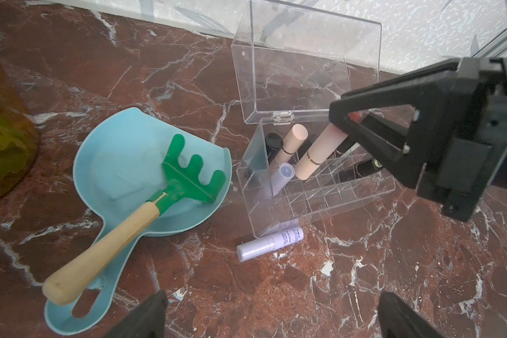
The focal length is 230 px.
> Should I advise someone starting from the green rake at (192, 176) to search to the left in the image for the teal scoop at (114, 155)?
Yes
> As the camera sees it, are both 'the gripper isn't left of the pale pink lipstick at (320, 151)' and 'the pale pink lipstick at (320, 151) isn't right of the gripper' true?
No
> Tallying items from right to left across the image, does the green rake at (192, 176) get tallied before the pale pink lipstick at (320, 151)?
No
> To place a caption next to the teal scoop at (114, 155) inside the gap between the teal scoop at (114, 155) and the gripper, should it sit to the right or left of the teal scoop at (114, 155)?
Right
